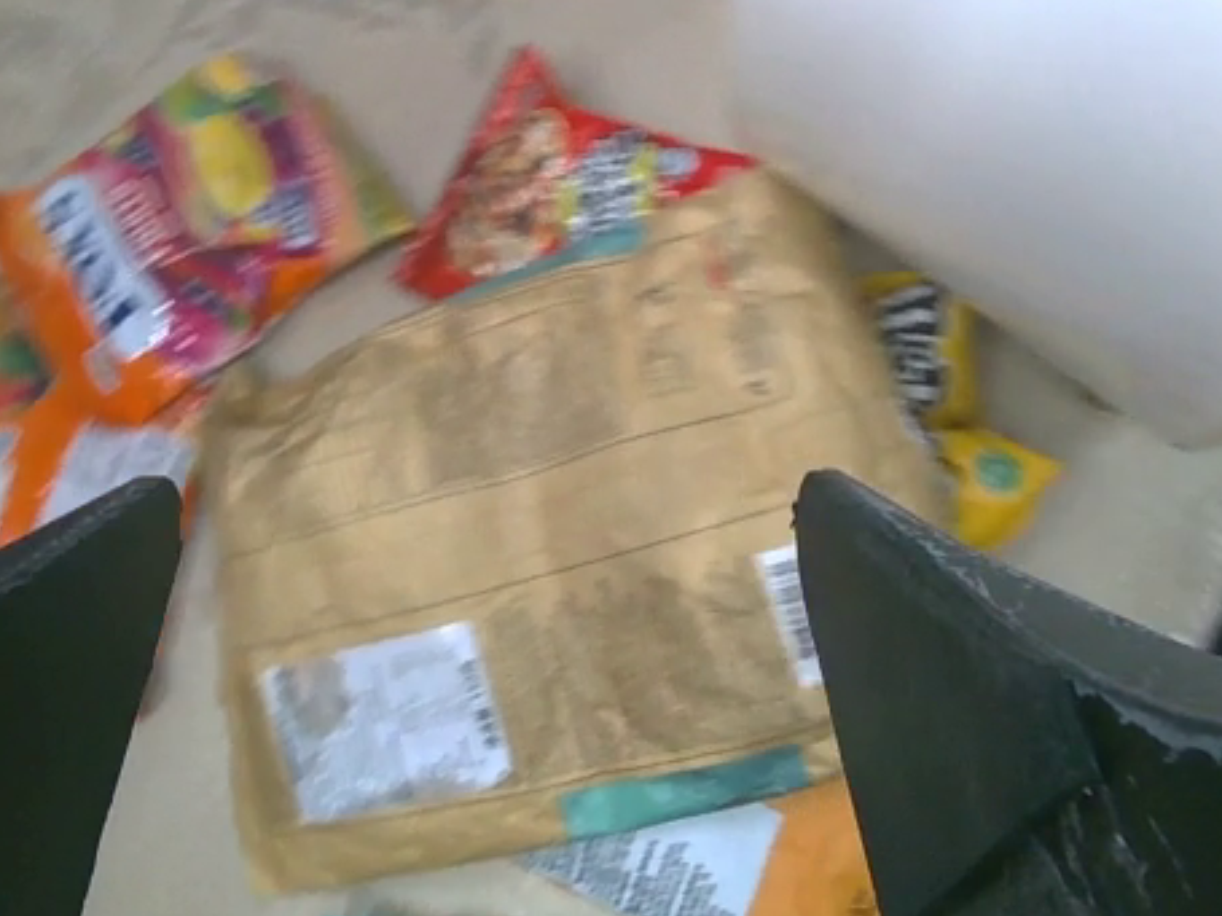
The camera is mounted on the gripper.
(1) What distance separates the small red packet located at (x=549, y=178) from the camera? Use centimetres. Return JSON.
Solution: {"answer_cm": 41.1}
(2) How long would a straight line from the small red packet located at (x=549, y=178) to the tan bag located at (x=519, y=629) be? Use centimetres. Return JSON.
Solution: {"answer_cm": 17.1}
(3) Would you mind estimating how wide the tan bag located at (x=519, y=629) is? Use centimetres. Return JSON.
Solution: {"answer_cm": 26.7}
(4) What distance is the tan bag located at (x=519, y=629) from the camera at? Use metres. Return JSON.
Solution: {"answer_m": 0.377}
